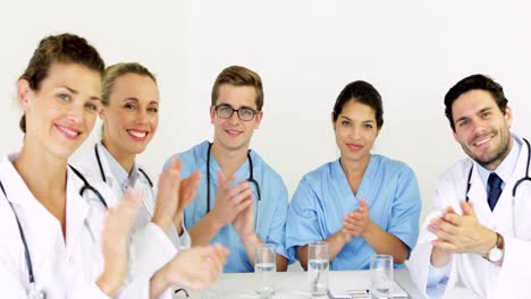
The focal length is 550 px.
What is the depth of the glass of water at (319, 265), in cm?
172.0
